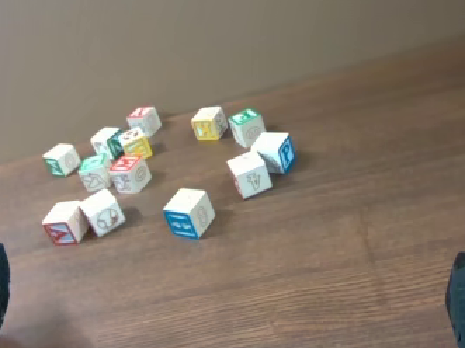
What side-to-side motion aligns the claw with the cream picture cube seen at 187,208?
Approximately 4 cm to the left.
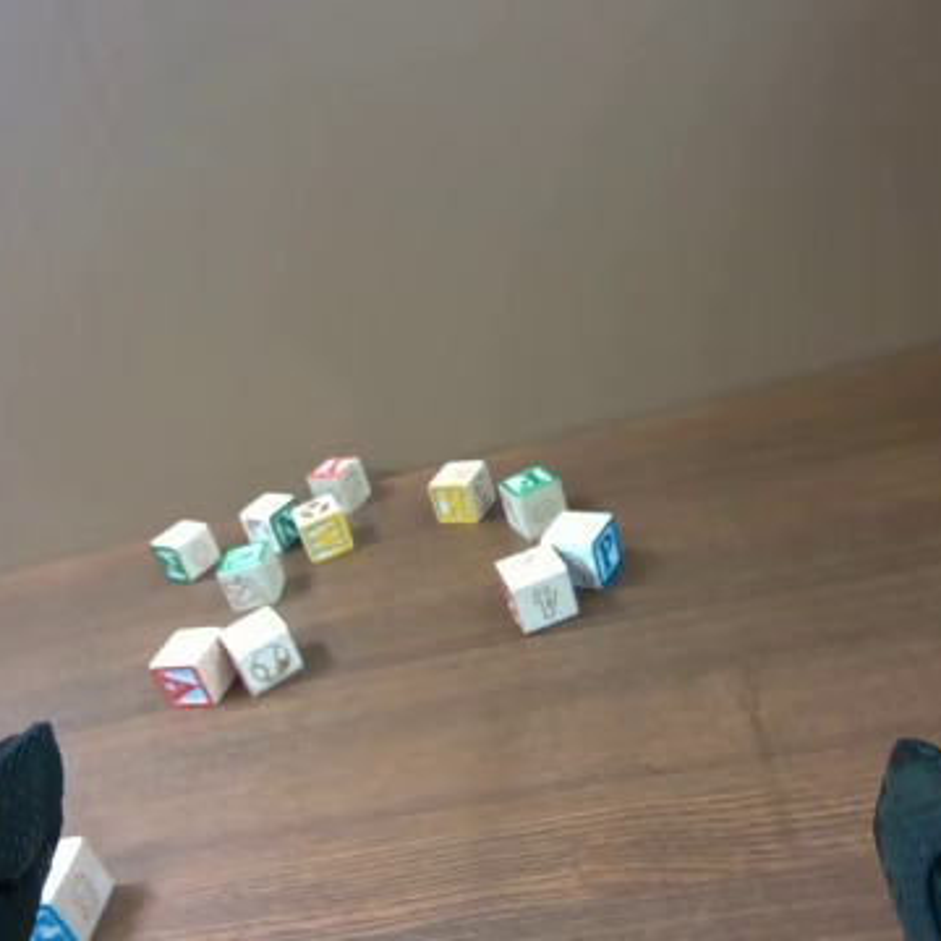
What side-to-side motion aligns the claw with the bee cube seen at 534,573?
Approximately 3 cm to the right.
